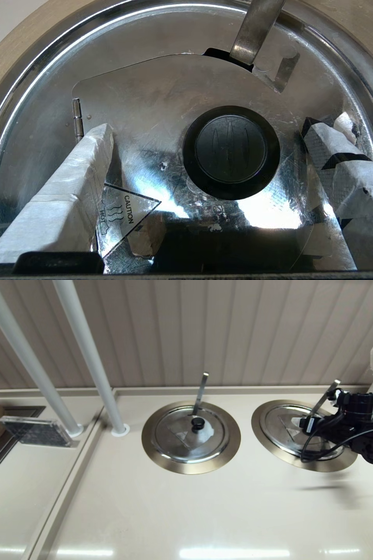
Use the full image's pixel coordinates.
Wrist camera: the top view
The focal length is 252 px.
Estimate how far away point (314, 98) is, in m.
0.136
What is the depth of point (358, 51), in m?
0.133
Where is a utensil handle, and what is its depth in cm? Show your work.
Location: (255, 31)
Opposite edges: (243, 21), (267, 33)
Size in the image = √((267 − 243)² + (33 − 21)²) = 27 px
Physical size ≈ 1.4 cm
Depth = focal length × physical size / size in the image = 252 × 1.4 / 27 = 13.1 cm
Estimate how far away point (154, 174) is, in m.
0.098
